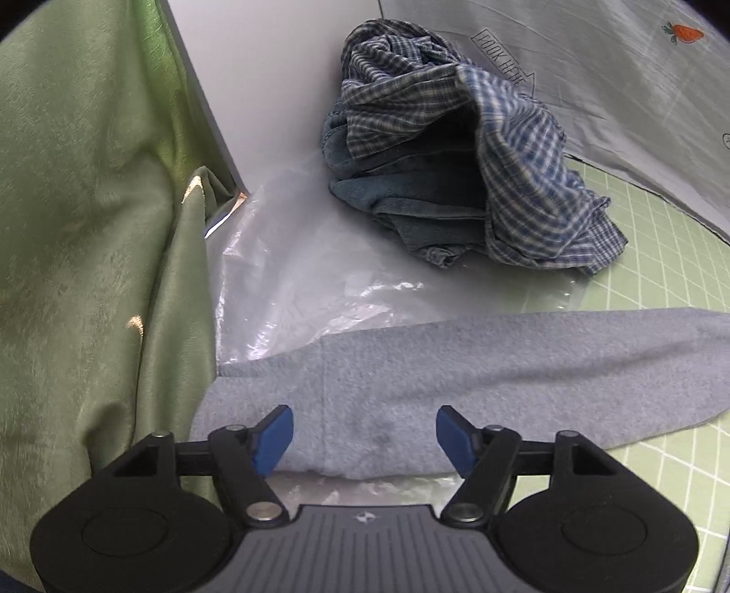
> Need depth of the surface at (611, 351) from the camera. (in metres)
roughly 0.223 metres
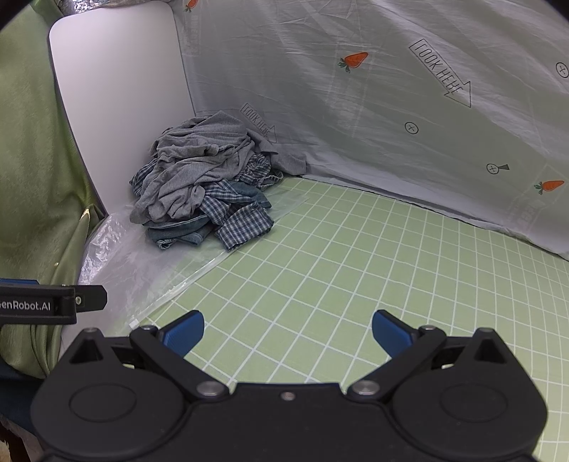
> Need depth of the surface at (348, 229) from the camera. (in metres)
roughly 0.482 metres
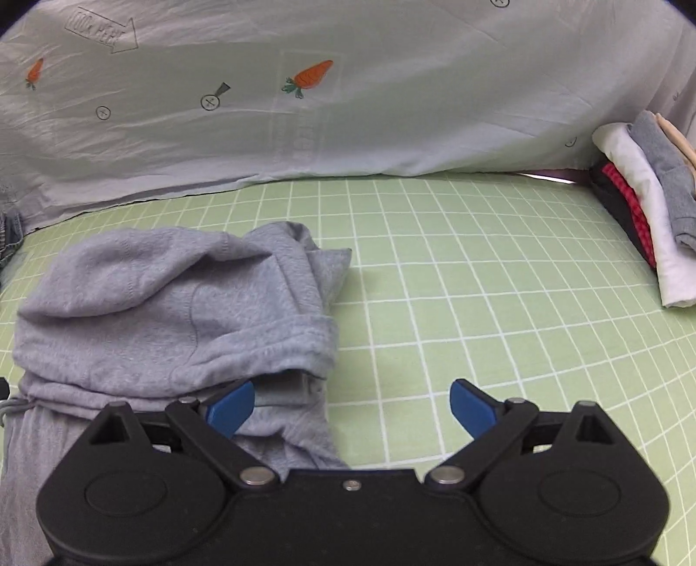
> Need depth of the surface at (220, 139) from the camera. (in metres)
roughly 0.366 metres
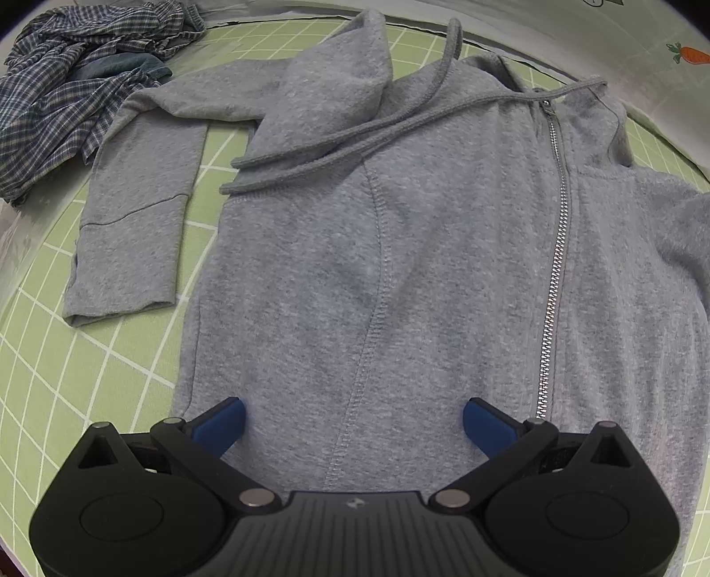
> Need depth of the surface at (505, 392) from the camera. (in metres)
roughly 0.146 metres
